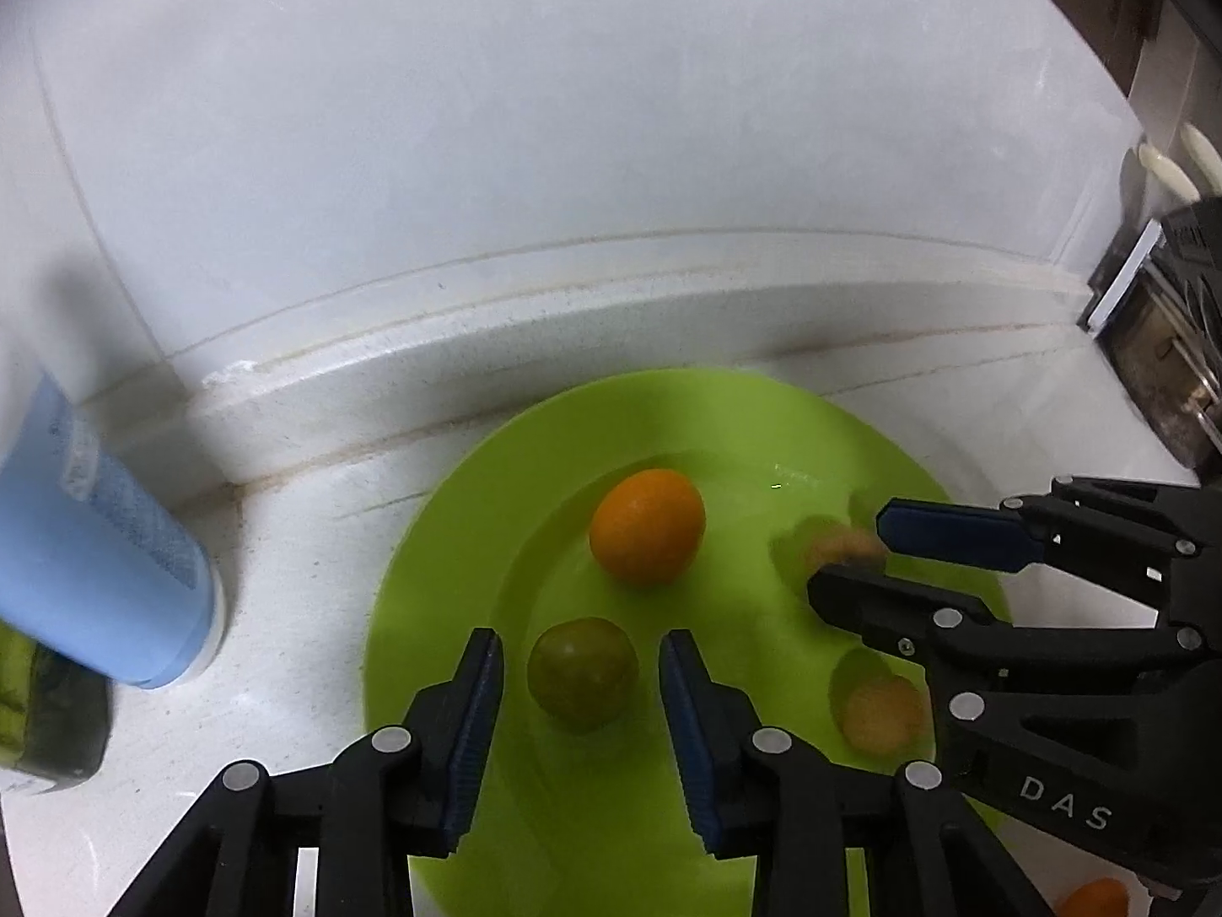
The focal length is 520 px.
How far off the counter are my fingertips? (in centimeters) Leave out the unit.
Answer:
2.6
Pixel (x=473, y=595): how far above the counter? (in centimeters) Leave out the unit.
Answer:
1.6
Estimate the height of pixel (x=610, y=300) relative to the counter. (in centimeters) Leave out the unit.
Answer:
4.3
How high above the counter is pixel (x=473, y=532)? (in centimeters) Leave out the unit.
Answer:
1.8
